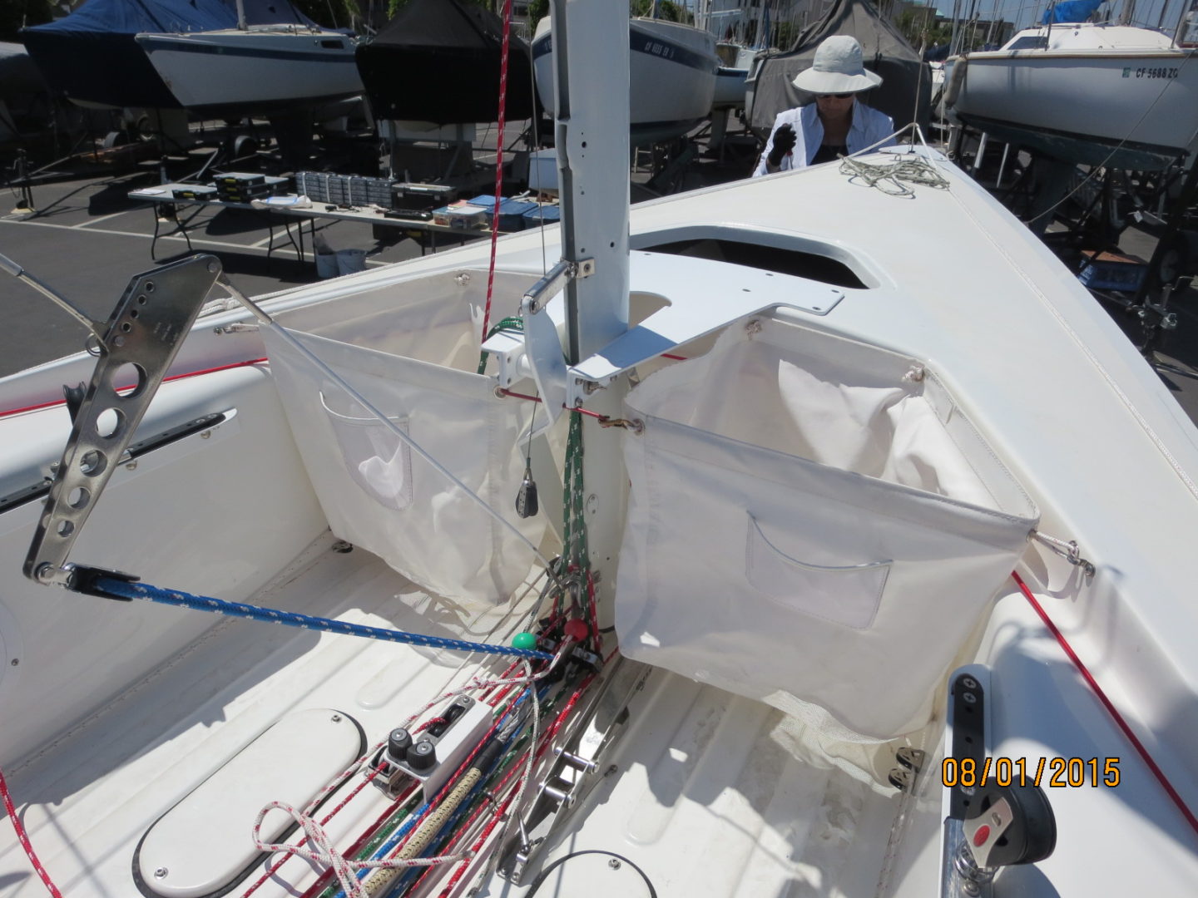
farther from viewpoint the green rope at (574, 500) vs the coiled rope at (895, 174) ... coiled rope
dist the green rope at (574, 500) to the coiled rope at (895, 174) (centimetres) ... 185.4
